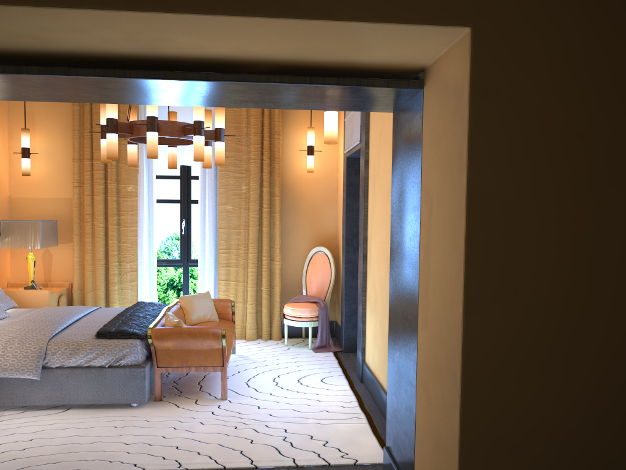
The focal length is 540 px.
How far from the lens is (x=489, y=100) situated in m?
1.94

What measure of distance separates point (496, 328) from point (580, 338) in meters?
0.33

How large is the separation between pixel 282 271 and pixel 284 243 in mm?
343

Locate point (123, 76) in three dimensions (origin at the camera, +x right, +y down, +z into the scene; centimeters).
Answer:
(-82, -73, 234)

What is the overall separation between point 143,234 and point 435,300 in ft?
15.8

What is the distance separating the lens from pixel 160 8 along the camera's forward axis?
1.82 meters

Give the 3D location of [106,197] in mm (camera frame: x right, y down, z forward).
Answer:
(-2414, -566, 6342)

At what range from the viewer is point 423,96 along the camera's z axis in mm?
2478

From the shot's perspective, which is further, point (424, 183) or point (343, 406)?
point (343, 406)

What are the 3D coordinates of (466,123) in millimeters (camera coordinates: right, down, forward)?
(554, -443, 1951)

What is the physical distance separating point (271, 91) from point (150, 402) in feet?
9.49

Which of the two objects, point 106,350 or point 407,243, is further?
point 106,350

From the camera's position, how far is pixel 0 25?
196 cm

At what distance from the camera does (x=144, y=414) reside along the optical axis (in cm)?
410

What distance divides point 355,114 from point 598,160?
11.4 feet

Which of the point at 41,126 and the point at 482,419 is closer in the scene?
the point at 482,419

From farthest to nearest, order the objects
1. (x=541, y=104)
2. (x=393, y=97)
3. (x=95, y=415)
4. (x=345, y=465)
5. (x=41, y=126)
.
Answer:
(x=41, y=126), (x=95, y=415), (x=345, y=465), (x=393, y=97), (x=541, y=104)

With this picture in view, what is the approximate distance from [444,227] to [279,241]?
14.5 feet

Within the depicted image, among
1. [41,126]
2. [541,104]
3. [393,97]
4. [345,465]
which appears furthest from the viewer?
[41,126]

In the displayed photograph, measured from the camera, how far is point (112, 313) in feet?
17.2

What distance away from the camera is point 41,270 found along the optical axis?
21.2 feet

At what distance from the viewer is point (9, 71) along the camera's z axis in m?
2.30

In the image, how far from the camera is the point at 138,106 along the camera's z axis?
633cm
